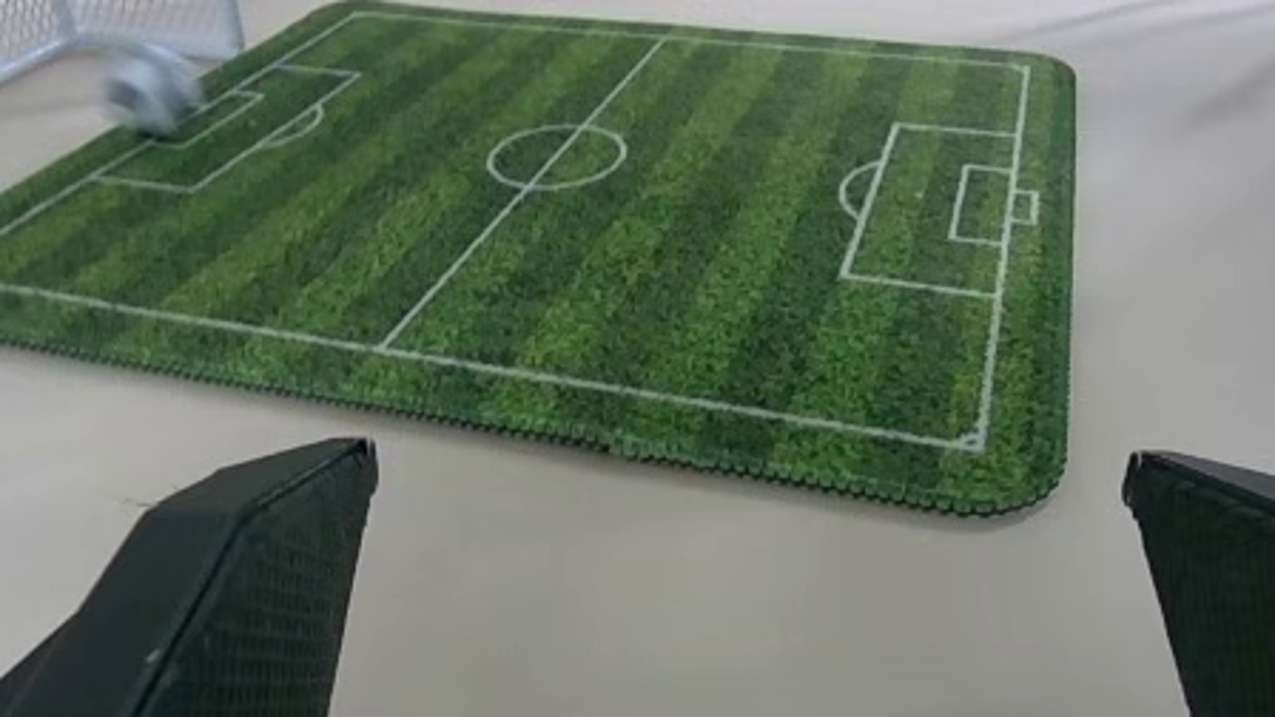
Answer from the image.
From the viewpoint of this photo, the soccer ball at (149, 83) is 28 centimetres away.
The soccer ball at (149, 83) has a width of 2 centimetres.
